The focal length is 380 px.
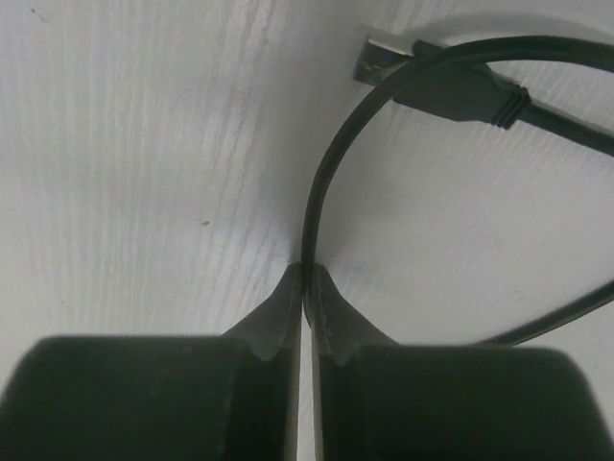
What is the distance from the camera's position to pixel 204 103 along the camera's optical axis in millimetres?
116

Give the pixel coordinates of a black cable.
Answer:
(459, 93)

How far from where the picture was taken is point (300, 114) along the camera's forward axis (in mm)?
117

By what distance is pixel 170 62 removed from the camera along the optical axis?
0.109 metres

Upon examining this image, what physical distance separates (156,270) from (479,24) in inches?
5.59

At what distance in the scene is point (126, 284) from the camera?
161 mm

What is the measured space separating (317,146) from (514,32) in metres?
0.064

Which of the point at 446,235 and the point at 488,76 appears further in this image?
the point at 446,235

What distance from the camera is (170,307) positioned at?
0.552 ft

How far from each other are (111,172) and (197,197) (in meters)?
0.030

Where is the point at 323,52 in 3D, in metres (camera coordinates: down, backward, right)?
(-0.052, -0.106, 0.004)

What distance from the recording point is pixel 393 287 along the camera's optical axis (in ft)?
0.514

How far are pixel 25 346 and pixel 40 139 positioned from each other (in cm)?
12.1

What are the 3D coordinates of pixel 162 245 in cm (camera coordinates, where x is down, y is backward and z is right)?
(0.4, -14.8, -5.8)

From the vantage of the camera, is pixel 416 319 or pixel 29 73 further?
pixel 416 319

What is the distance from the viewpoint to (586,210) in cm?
13.3

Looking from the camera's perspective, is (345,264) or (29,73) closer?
(29,73)

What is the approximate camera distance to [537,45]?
101 millimetres
